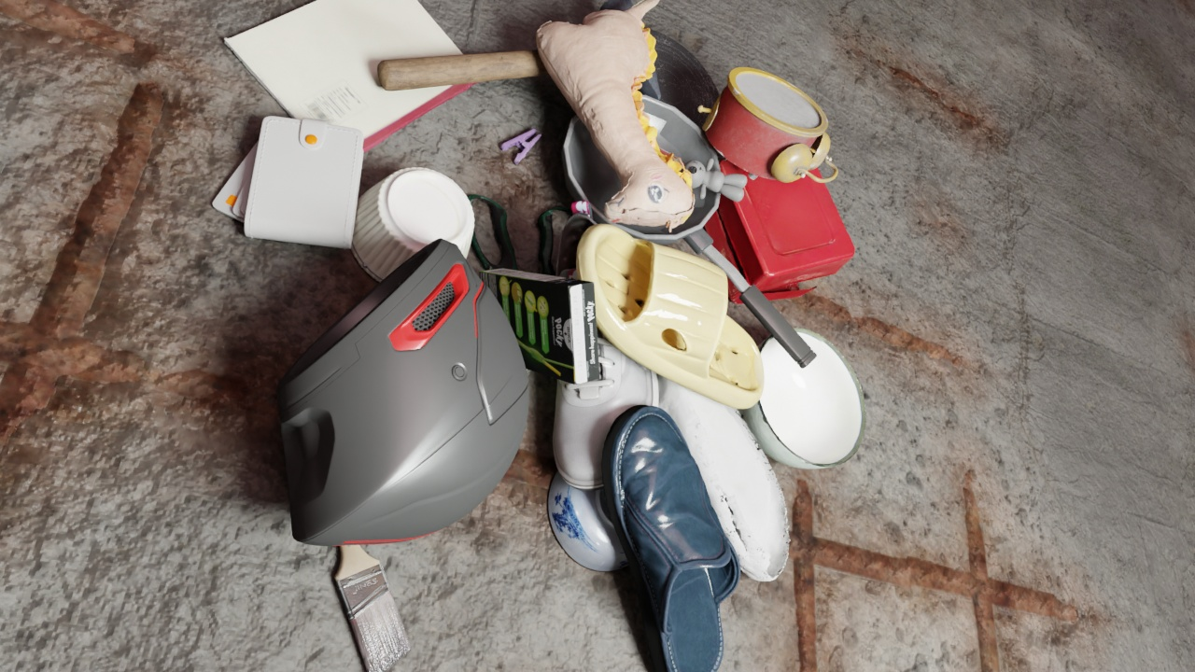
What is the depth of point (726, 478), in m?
0.80
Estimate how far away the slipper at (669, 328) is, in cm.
76.7
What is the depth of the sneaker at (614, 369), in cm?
77.9
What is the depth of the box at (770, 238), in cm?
98.8
